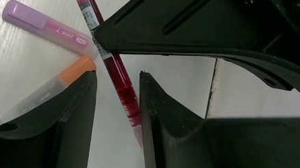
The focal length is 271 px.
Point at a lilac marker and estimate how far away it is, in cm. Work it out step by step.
Position in the image: (45, 24)
Edge pixels: (47, 40), (56, 20)
Apparent size = √((56 - 47)² + (40 - 20)²) = 22 px
Real size ≈ 2.5 cm
Depth = focal length × real size / apparent size = 271 × 2.5 / 22 = 30.8 cm
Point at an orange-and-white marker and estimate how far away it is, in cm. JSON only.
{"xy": [52, 86], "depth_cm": 30.4}
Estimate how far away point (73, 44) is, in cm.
32.1
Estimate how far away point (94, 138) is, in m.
0.332
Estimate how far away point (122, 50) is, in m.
0.139
